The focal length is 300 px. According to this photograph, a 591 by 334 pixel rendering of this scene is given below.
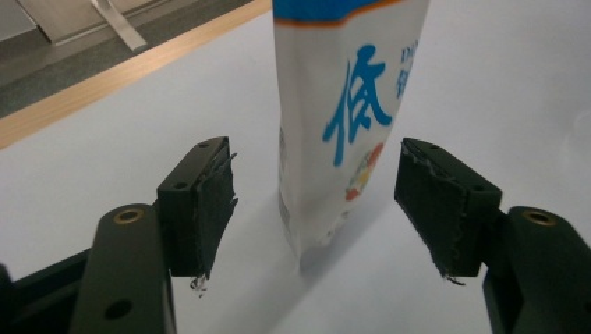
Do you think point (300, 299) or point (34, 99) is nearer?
point (300, 299)

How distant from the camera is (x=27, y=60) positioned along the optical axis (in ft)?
4.007

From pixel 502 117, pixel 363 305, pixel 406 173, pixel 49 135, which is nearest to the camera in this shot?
pixel 406 173

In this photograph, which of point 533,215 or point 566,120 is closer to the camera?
point 533,215

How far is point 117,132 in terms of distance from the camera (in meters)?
0.231

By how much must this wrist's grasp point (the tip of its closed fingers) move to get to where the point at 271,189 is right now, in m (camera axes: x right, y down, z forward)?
(-0.027, 0.014, 0.098)

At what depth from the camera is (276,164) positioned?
0.221 metres

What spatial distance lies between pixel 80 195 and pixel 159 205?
16.8 centimetres

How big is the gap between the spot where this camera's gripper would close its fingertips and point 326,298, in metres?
0.099

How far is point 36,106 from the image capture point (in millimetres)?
271

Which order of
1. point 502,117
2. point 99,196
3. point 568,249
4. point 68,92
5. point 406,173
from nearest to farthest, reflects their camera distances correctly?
point 568,249 → point 406,173 → point 99,196 → point 502,117 → point 68,92

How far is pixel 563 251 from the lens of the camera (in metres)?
0.062

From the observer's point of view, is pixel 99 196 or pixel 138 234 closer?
pixel 138 234

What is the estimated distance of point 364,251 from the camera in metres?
0.191

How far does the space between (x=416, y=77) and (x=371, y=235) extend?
0.162 metres

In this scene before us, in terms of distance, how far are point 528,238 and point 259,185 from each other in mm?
165

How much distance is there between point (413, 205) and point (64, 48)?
166.5 cm

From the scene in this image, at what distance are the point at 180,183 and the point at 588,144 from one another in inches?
12.34

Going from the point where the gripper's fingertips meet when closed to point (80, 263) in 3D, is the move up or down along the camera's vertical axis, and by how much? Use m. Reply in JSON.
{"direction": "down", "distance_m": 0.020}

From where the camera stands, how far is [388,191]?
21.3 centimetres

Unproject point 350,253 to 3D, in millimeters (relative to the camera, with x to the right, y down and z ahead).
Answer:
(34, 55, 190)

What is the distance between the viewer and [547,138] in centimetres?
24.4

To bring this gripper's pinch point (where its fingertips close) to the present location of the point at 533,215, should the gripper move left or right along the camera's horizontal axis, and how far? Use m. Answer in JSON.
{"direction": "right", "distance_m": 0.047}

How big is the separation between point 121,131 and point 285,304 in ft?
0.578

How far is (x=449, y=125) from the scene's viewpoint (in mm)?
247

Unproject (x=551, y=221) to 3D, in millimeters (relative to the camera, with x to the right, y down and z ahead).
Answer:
(60, 13, 70)

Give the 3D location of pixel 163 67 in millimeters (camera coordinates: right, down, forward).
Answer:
(-120, -91, 273)
